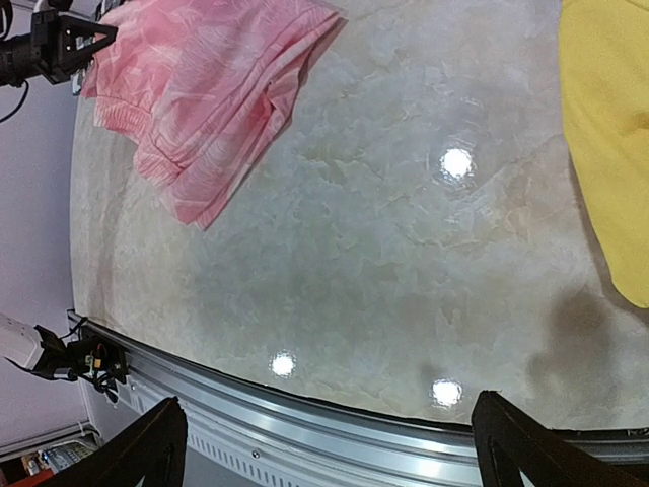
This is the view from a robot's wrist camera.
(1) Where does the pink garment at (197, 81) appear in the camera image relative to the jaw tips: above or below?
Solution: In the camera image, the pink garment at (197, 81) is above the jaw tips.
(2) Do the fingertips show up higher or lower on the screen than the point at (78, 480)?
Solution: The fingertips are higher in the photo.
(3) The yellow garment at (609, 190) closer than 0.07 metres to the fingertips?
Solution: no
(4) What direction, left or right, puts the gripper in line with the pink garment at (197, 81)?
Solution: Left.
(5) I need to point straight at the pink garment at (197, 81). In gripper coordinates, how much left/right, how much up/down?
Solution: Go 130 millimetres to the left and 105 millimetres up.
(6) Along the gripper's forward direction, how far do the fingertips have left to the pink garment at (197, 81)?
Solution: Still 285 millimetres.
